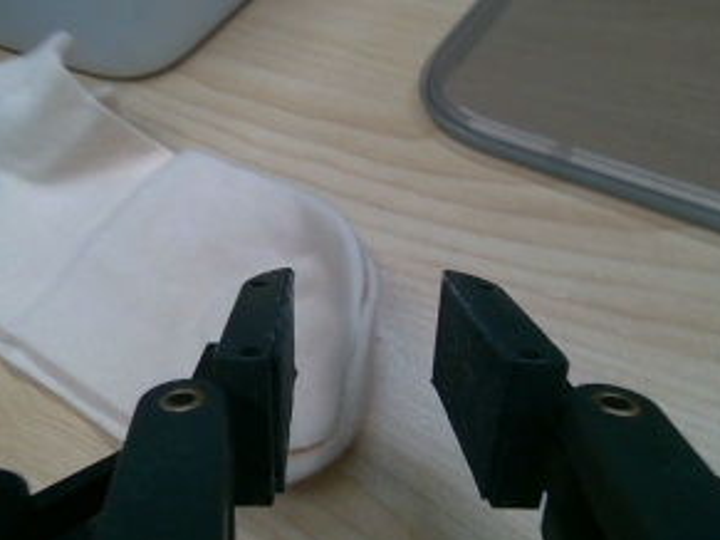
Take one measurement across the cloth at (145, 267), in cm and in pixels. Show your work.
True span ≈ 8.1 cm
Edges: (62, 396), (215, 159)
Span in the image = √((215 − 62)² + (396 − 159)²) = 282 px
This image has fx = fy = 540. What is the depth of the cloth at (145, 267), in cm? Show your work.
Distance = focal length × true span ÷ span in the image = 540 × 8.1 ÷ 282 = 15.5 cm
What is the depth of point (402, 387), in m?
0.138
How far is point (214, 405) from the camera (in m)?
0.068
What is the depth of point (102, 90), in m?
0.222
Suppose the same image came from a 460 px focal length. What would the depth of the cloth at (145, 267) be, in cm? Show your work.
Distance = focal length × true span ÷ span in the image = 460 × 8.1 ÷ 282 = 13.2 cm
